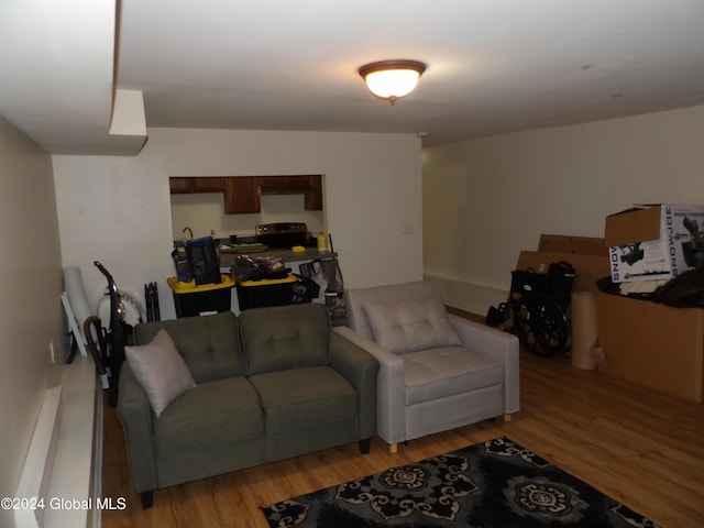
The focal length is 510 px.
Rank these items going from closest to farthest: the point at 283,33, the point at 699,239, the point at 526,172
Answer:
the point at 283,33 < the point at 699,239 < the point at 526,172

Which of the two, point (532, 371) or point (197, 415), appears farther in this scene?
point (532, 371)

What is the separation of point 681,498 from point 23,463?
3.16 metres

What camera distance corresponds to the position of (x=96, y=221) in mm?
4465

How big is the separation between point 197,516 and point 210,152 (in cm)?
324

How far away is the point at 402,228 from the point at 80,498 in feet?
14.1

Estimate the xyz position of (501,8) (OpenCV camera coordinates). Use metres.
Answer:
(0.55, -0.94, 1.87)

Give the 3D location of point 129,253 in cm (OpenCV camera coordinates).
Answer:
(-203, -10, 461)

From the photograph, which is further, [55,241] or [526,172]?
[526,172]

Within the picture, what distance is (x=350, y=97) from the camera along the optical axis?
3432 mm

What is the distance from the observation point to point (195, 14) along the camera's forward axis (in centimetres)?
184

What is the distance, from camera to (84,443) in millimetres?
2707

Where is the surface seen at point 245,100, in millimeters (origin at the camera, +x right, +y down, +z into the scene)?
(-711, -1095, 3398)

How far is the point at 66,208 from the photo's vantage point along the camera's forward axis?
4363 mm

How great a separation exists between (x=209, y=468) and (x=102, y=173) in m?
2.89

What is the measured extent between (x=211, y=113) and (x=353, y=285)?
2525 millimetres

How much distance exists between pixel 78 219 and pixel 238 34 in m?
3.08

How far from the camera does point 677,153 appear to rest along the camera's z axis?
14.4 feet

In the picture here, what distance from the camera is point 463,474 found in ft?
9.64

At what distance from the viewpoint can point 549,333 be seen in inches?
191

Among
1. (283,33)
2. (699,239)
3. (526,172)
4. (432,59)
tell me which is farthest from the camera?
(526,172)

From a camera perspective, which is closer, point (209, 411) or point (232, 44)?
point (232, 44)

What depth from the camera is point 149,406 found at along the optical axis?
2697 mm
